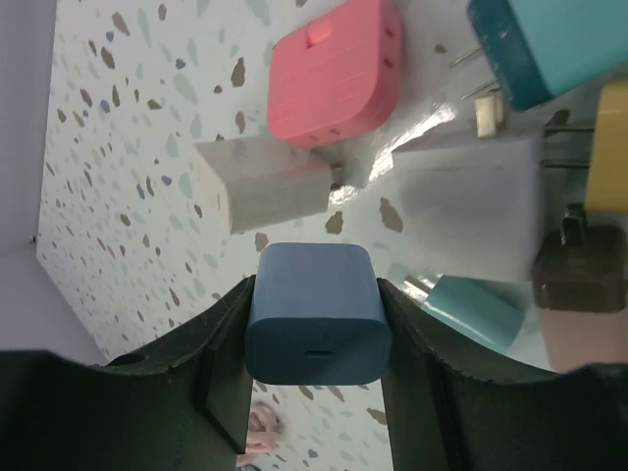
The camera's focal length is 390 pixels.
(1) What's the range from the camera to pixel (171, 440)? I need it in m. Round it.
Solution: 0.06 m.
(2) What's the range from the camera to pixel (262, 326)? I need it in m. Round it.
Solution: 0.11 m.
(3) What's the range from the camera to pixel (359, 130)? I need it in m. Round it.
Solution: 0.16 m.
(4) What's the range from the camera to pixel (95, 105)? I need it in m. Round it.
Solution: 0.35 m.
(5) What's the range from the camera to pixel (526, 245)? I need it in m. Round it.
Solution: 0.14 m.
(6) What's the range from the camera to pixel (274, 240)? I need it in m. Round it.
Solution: 0.28 m.
